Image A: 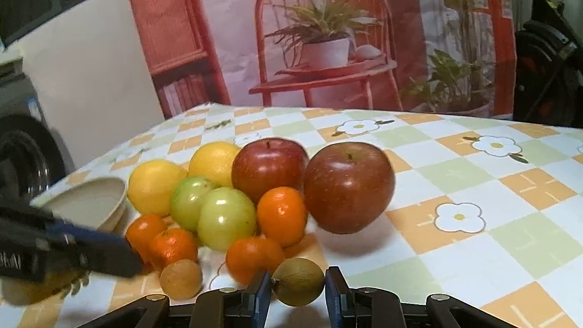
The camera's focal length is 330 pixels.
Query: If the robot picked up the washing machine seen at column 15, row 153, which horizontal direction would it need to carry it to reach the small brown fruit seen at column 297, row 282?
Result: Right
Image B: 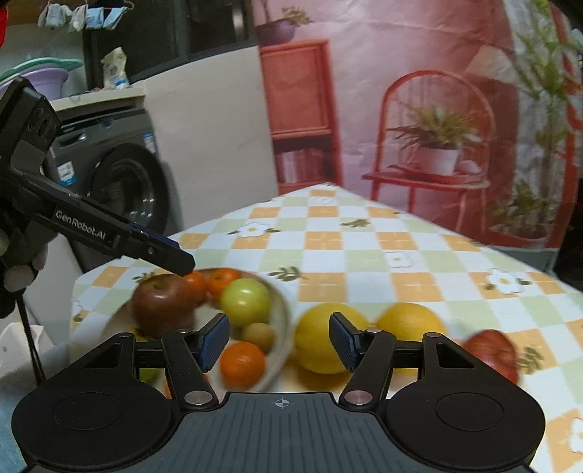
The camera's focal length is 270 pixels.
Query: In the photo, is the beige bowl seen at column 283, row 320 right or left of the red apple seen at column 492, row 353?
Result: Left
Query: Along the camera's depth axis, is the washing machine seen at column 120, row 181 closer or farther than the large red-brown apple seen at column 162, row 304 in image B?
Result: Farther
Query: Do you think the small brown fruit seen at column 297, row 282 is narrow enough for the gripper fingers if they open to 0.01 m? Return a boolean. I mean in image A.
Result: False
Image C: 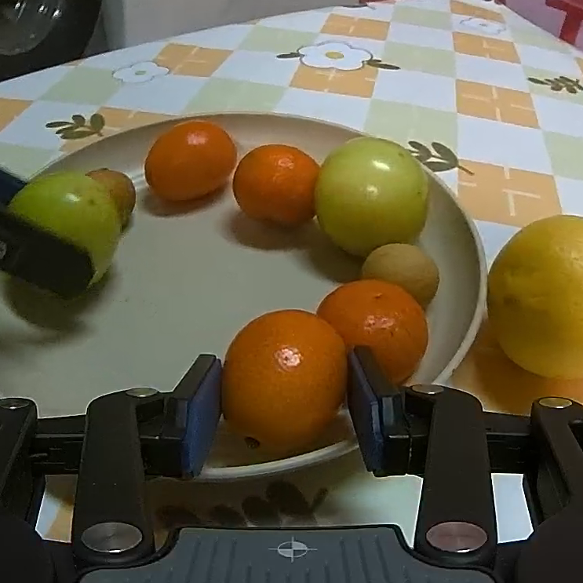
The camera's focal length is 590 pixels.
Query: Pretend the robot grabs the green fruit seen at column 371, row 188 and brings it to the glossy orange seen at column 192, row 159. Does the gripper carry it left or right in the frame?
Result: Left
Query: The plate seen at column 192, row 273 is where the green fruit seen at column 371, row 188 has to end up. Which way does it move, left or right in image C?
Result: Left
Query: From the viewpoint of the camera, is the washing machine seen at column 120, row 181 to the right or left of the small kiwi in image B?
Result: Left
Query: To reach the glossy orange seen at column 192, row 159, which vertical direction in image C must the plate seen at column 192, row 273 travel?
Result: Up
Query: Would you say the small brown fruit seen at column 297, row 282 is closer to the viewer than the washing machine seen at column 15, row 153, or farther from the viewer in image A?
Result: Closer
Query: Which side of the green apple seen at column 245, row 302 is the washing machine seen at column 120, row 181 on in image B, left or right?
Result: Left
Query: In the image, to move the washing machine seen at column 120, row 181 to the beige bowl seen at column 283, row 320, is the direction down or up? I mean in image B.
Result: Down
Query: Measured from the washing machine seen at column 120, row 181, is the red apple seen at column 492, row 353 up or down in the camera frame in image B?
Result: Down
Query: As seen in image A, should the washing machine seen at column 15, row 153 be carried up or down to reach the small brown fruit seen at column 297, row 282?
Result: Down
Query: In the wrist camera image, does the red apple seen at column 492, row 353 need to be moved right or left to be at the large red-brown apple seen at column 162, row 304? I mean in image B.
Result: Left
